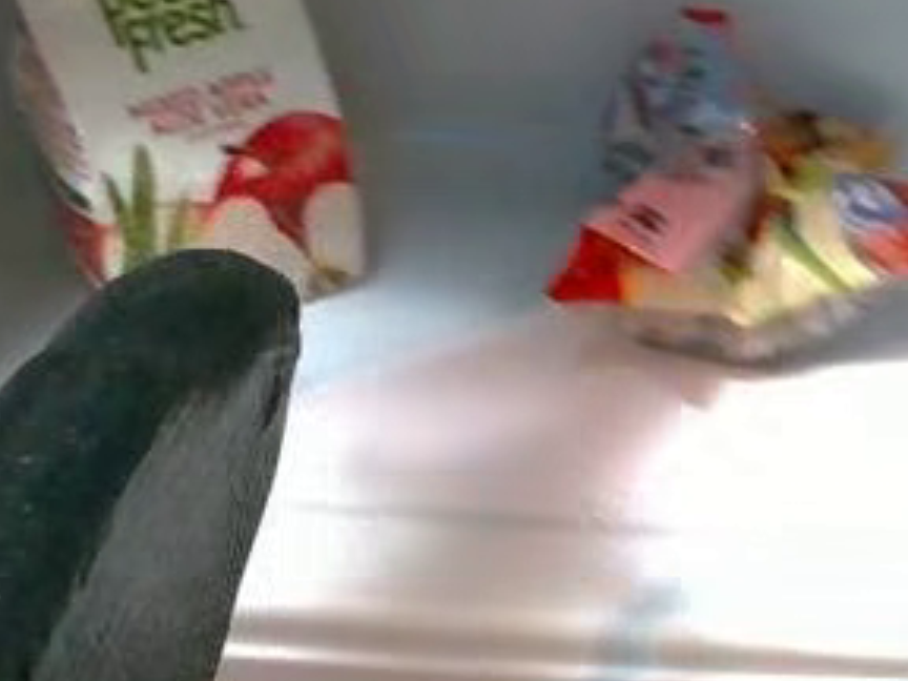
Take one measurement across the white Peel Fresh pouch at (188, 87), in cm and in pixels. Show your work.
Physical span: about 7.2 cm
Edges: (32, 127), (319, 55)
Apparent span = sqrt((319 - 32)^2 + (127 - 55)^2) = 296 px
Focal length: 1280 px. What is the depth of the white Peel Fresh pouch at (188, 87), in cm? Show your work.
Distance = focal length * physical span / apparent span = 1280 * 7.2 / 296 = 31.1 cm
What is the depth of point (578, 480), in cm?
29.4
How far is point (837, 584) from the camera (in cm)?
27.1
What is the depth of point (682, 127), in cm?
35.7
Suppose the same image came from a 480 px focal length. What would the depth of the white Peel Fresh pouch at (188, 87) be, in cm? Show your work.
Distance = focal length * physical span / apparent span = 480 * 7.2 / 296 = 11.7 cm
